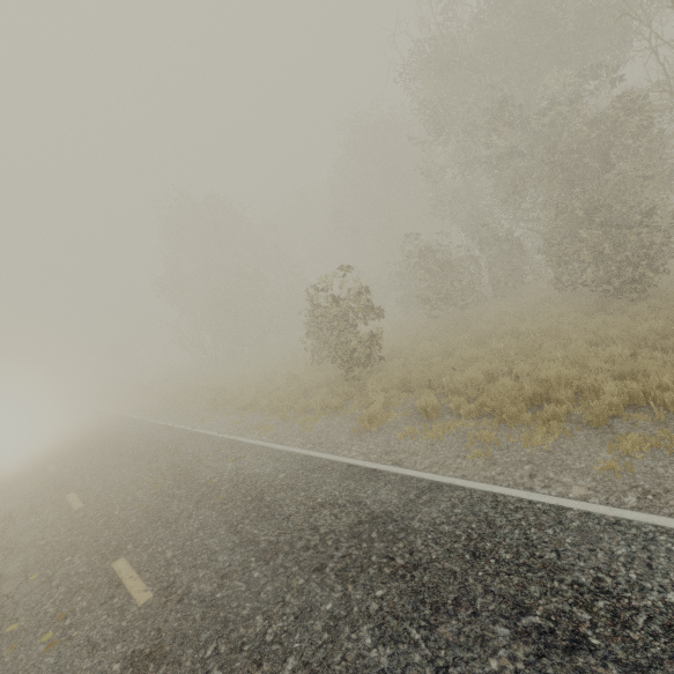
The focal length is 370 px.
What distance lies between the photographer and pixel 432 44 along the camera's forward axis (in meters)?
16.8

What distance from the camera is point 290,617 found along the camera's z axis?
12.0 feet

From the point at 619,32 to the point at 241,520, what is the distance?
2190cm

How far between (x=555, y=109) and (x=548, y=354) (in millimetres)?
9381

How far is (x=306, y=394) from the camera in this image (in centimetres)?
1331

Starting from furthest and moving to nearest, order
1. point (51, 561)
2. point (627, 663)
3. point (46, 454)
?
point (46, 454) → point (51, 561) → point (627, 663)

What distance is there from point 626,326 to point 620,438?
555 centimetres

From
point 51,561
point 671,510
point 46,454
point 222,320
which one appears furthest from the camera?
point 222,320

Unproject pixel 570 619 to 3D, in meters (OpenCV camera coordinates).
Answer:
(1.89, 2.29, 2.88)

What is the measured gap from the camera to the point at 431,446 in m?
6.81

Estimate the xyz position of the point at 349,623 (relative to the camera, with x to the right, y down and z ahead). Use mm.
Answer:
(122, 2714, 3405)

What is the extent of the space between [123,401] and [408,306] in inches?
809

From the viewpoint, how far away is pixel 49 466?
1272 cm

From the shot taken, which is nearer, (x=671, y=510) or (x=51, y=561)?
(x=671, y=510)

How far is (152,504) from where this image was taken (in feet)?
24.0

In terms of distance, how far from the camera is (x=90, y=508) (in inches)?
316

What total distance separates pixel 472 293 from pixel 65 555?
745 inches

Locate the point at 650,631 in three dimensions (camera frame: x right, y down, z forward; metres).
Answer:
(2.33, 2.20, 2.62)

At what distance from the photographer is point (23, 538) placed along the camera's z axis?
297 inches

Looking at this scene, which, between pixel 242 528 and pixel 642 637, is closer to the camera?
pixel 642 637

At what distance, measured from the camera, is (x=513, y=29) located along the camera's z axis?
15753 millimetres

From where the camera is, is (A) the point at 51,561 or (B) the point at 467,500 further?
(A) the point at 51,561
